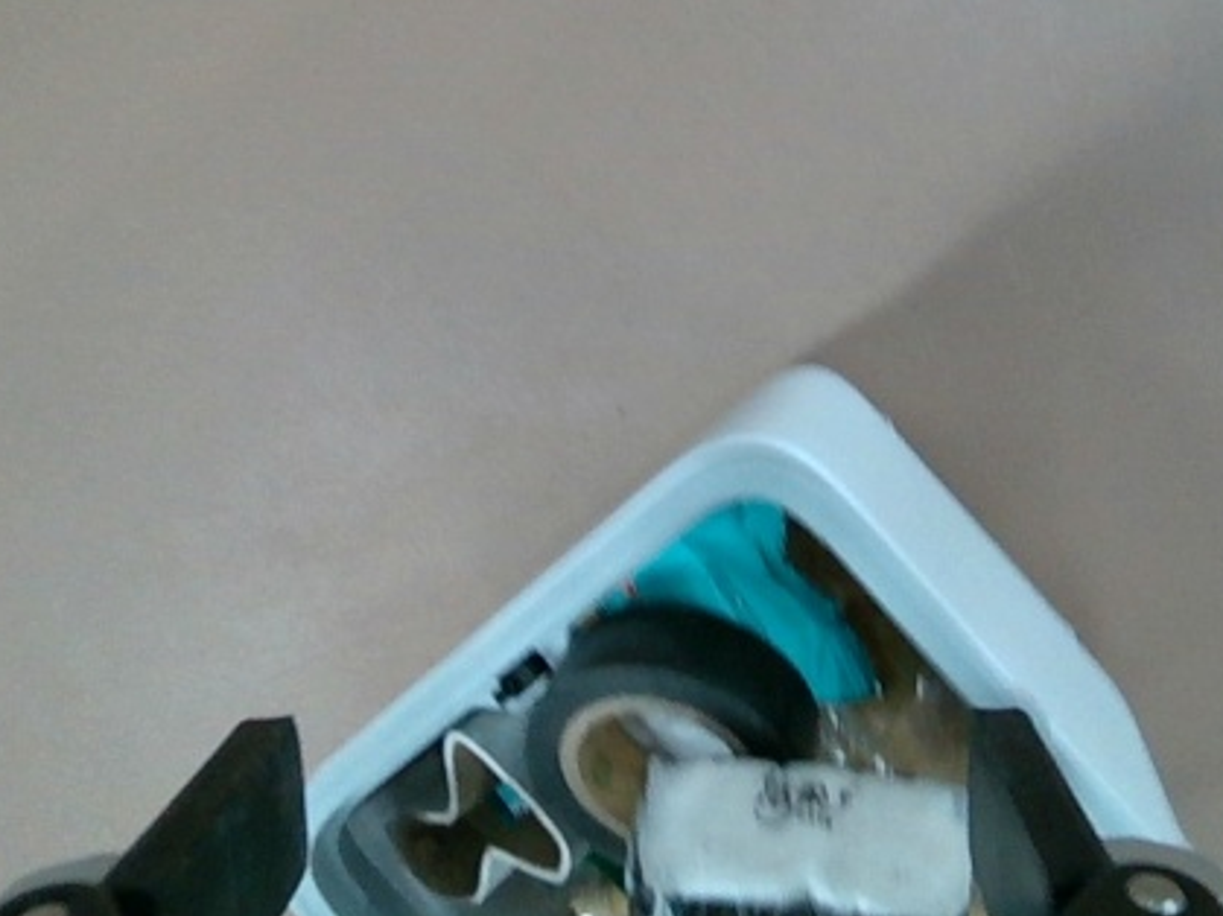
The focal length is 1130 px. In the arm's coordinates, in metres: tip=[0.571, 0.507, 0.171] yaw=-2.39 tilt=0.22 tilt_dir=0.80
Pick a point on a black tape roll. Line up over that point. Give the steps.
Black tape roll: at (658, 681)
Going straight down, the gripper lands at: (732, 570)
Gap right in the picture ≈ -0.010 m
Gap up in the picture ≈ -0.015 m
Picture right, in the arm's axes = (cos(yaw), sin(yaw)) = (cos(-2.39), sin(-2.39)) = (-0.731, -0.683)
Picture up, in the arm's axes = (-sin(yaw), cos(yaw)) = (0.683, -0.731)
Move = gap right × picture right + gap up × picture up = -0.010 × (-0.731, -0.683) + (-0.015) × (0.683, -0.731) = (-0.003, 0.018) m
Target = tip + move = (0.571, 0.507) + (-0.003, 0.018) = (0.568, 0.525) m
Length of the move = √((-0.003)² + 0.018²) = 0.018 m
Lined up before moving (within 0.02 m)? 0.018 < 0.02, so yes
